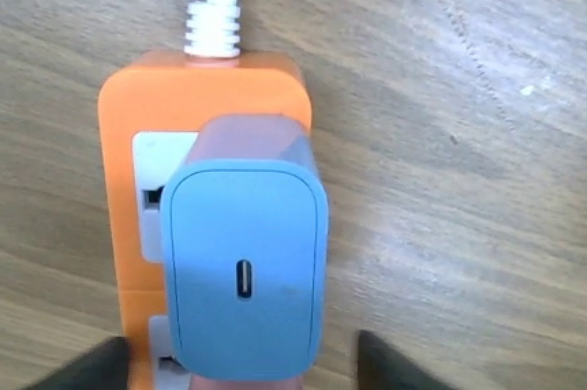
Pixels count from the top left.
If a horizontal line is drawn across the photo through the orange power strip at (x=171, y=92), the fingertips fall below it.
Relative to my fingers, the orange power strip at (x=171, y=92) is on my left.
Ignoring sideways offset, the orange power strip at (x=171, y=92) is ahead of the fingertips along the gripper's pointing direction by 2.7cm.
